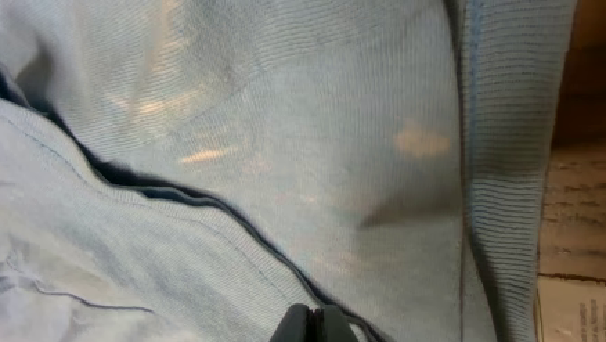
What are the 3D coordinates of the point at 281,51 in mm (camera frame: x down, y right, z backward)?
(-26, -5, -97)

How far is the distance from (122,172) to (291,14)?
0.269 feet

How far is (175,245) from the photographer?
15.0 cm

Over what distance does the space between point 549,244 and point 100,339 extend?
199 millimetres

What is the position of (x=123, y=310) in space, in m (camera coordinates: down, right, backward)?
(0.058, -0.075, -0.190)

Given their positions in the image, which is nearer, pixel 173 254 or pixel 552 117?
pixel 552 117

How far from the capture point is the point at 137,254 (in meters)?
0.161

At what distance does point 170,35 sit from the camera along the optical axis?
107 mm

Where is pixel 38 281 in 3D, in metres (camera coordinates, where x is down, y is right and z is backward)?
(0.052, -0.123, -0.211)

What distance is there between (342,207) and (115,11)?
7.6 centimetres

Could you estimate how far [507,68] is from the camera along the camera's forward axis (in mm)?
84

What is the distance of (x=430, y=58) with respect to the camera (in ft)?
0.283

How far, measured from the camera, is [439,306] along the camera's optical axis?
113mm

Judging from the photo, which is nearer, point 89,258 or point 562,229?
point 562,229

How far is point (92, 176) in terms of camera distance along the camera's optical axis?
0.147 metres

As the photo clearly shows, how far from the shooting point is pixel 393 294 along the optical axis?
116mm

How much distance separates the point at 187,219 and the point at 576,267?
10.5cm

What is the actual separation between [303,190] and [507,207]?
0.048 m

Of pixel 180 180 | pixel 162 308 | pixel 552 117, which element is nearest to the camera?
pixel 552 117

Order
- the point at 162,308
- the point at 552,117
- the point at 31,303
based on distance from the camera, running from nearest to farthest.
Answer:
1. the point at 552,117
2. the point at 162,308
3. the point at 31,303

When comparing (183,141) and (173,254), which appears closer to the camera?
(183,141)

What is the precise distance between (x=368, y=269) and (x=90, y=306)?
14.5 centimetres

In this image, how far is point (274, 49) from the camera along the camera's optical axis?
9.8 cm
